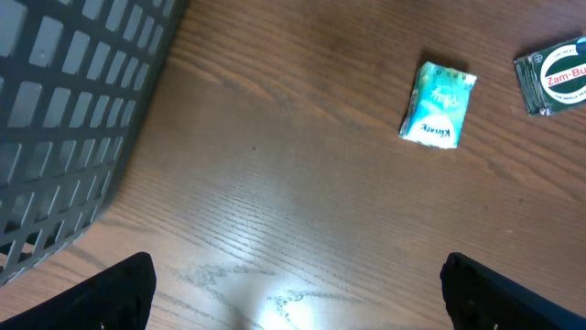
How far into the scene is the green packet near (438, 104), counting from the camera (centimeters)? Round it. Roughly 28 cm from the viewpoint.
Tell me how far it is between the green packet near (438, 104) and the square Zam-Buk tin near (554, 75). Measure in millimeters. 118 mm or so.
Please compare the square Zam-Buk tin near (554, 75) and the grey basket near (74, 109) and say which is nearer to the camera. The grey basket.
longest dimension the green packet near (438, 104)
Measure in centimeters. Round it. around 8 cm
